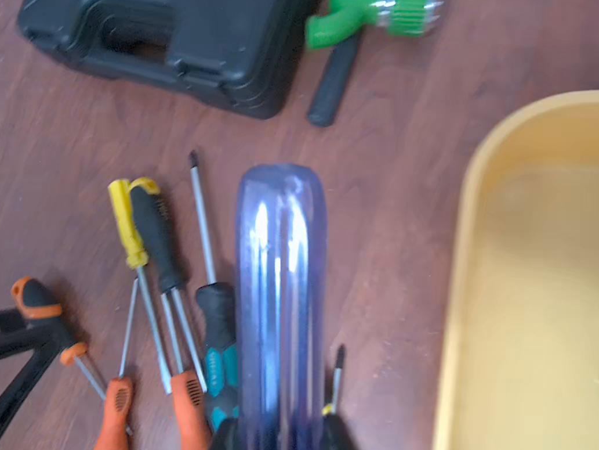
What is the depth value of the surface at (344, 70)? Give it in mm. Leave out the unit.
279
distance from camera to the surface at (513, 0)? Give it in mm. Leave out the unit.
262
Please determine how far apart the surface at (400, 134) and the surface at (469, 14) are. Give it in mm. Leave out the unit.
88
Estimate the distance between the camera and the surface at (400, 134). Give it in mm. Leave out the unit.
269
